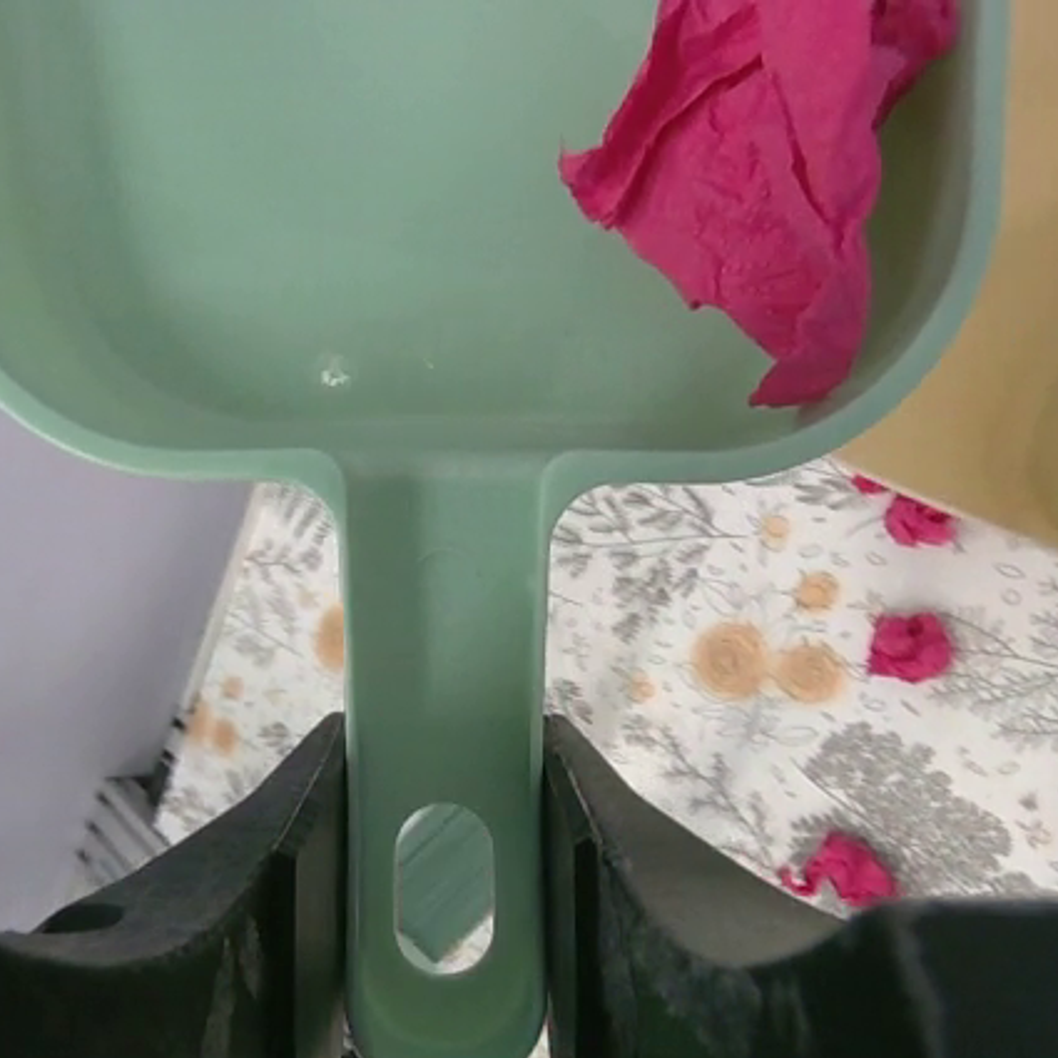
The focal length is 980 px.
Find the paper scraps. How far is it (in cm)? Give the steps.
Position in the image: (767, 163)
Edge pixels: (606, 127), (873, 208)
Apparent span = sqrt((873 - 606)^2 + (208 - 127)^2) = 279 px
Actual span: about 3.7 cm
Distance from the camera = focal length * actual span / apparent span = 980 * 3.7 / 279 = 13.0 cm
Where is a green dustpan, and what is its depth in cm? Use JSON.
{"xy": [397, 275], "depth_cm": 14.5}
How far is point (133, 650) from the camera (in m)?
0.792
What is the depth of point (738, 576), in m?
0.493
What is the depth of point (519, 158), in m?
0.142
